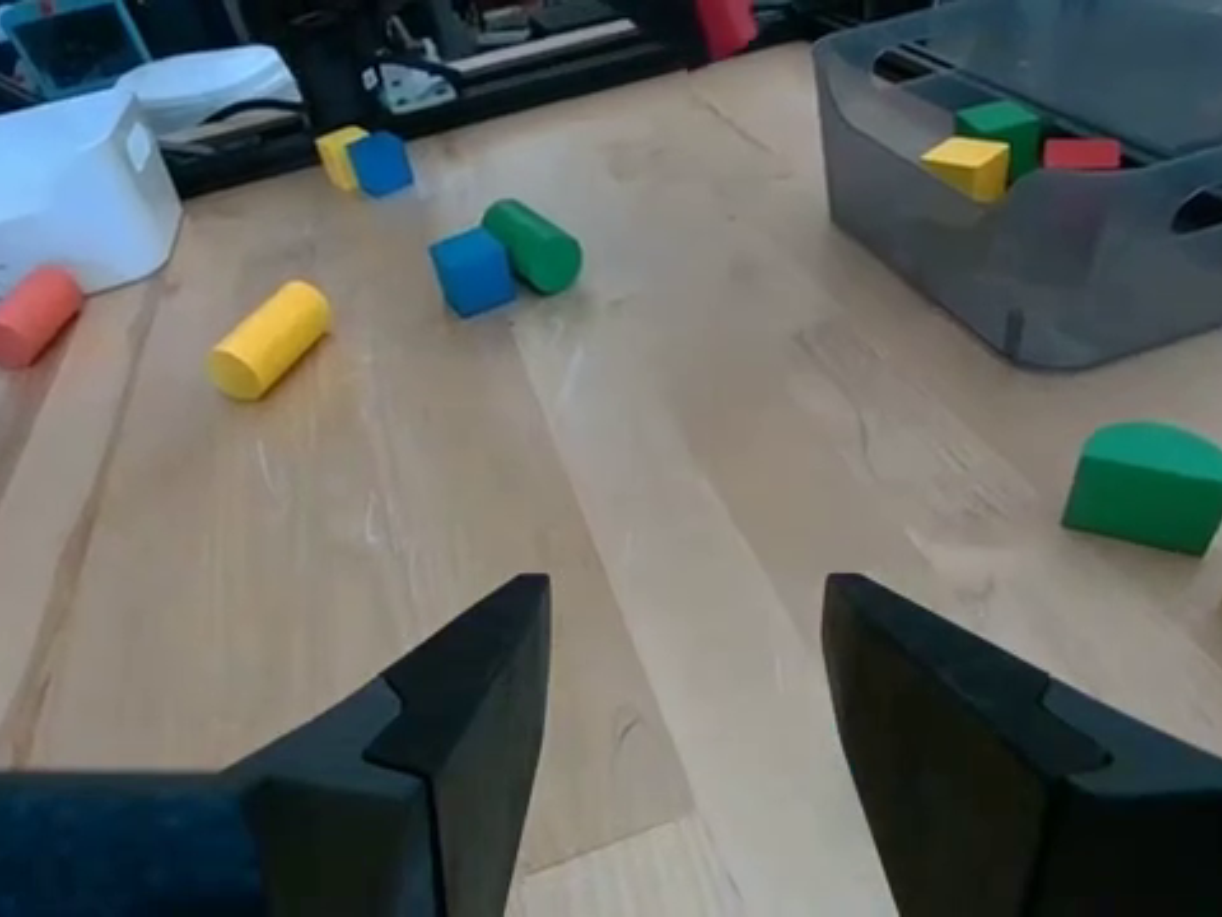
[request] Suppose a depth sensor's output is colored so far things are bright and near things are dark. Which of the green cylinder at pixel [546, 253] or the green block at pixel [1157, 475] shows up brighter? Answer in JSON.
[reply] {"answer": "the green cylinder"}
[request] Of the two sideways gaps around the green block at pixel [1157, 475], is the gap to the left border the larger one? Answer in JSON.
[reply] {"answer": "yes"}
[request] Which side of the green block at pixel [1157, 475], left or right in the camera view, faces away from the blue cube at pixel [467, 255]? Answer in JSON.
[reply] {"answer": "right"}
